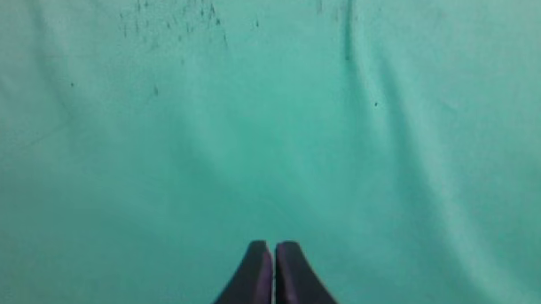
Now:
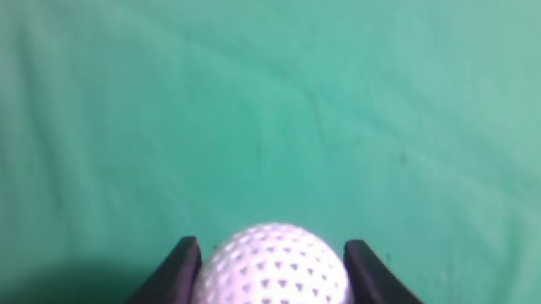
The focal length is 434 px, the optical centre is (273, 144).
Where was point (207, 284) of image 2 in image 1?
moved
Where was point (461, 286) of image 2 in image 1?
out of view
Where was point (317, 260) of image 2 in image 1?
moved
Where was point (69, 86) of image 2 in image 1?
out of view
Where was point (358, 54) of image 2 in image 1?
out of view
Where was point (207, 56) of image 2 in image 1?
out of view
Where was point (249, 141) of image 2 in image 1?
out of view
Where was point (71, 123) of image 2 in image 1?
out of view
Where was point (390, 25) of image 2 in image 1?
out of view
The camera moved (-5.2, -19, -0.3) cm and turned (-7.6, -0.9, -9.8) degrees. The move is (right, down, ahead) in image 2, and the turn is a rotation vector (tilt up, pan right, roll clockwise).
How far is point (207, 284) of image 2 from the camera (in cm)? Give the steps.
Same point in image 1: it moved, so can't triangulate
Estimated depth ~ 9.5 cm
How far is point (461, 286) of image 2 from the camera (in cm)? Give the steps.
Same point in image 1: out of view, so can't triangulate
Estimated depth ~ 23.5 cm
